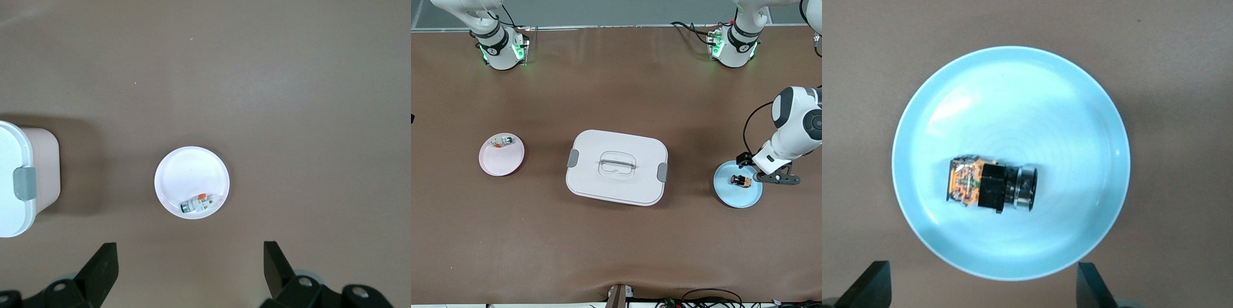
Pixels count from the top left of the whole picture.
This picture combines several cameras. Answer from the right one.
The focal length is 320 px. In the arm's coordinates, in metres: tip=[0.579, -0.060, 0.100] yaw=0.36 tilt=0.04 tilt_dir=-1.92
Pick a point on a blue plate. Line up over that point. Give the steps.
Blue plate: pixel (1083, 99)
Going straight down, the gripper lands at: (995, 218)
Offset right in the image ~ 0.072 m
Offset up in the image ~ 0.098 m
Image right, in the arm's axes = (cos(yaw), sin(yaw)) = (cos(0.36), sin(0.36)) = (0.936, 0.352)
Image up, in the arm's axes = (-sin(yaw), cos(yaw)) = (-0.352, 0.936)
Move = offset right * image right + offset up * image up = 0.072 * (0.936, 0.352) + 0.098 * (-0.352, 0.936) = (0.033, 0.117) m
New position = tip + move = (0.579, -0.060) + (0.033, 0.117) = (0.612, 0.057) m
Length of the move = sqrt(0.033**2 + 0.117**2) = 0.122 m
Already lined up (within 0.02 m)? 0.122 >= 0.02, so no
